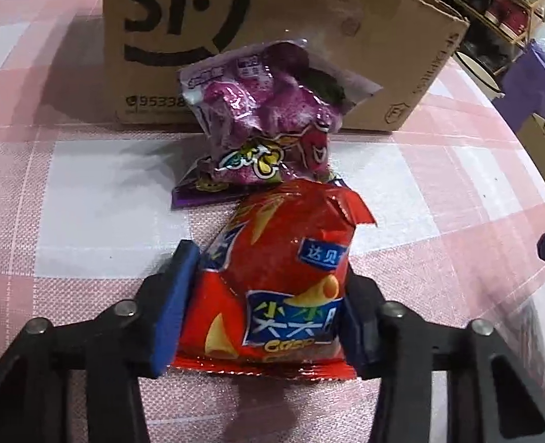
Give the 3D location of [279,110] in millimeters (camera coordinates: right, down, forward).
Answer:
(3, -45, 123)

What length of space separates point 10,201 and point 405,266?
0.669 ft

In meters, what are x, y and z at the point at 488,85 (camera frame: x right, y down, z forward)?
(0.883, -0.508, 0.972)

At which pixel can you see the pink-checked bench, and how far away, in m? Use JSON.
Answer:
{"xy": [15, 206], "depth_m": 0.115}

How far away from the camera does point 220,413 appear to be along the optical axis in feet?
0.339

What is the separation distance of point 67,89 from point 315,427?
0.224 metres

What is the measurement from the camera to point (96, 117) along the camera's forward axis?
0.153 m

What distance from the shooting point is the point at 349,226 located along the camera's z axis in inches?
3.63

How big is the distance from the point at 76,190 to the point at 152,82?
64 millimetres

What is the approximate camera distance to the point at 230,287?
10.2 cm

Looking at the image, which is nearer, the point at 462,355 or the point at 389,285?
the point at 462,355

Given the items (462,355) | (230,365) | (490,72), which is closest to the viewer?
(462,355)

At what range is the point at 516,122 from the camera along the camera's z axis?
122.9cm

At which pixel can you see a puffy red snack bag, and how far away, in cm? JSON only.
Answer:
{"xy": [284, 282], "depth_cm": 9.6}

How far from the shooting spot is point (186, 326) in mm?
100

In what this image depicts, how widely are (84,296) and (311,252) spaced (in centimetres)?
9.0

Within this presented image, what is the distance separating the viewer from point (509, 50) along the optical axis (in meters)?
1.209

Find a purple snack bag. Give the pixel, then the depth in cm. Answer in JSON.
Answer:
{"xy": [263, 115], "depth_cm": 12.3}

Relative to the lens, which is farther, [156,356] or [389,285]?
[389,285]

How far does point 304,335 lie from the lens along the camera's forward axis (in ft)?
0.322

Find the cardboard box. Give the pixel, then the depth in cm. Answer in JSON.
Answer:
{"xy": [268, 19], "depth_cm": 11.7}
